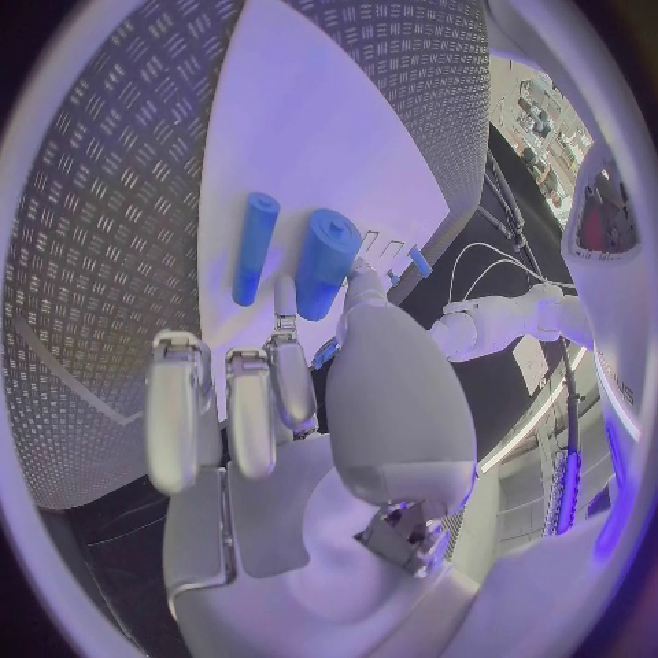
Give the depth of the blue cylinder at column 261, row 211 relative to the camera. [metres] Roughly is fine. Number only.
0.07
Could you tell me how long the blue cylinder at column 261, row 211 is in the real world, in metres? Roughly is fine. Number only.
0.05
